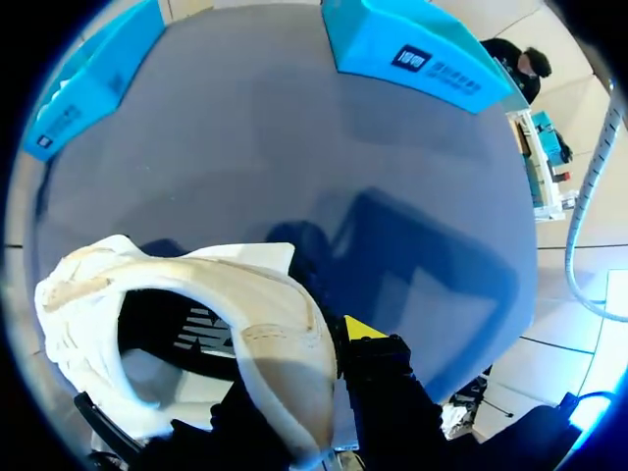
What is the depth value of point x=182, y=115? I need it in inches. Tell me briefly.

Approximately 8 inches.

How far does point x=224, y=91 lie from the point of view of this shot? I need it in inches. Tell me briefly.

Roughly 8 inches from the viewpoint.

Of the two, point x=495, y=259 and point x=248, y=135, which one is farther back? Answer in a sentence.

Point x=495, y=259 is the more distant one.

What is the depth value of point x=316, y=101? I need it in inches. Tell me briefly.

Maybe 10 inches.

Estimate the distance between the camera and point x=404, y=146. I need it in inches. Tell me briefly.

Depth: 11 inches.

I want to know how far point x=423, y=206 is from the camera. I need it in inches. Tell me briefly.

Somewhere near 11 inches.

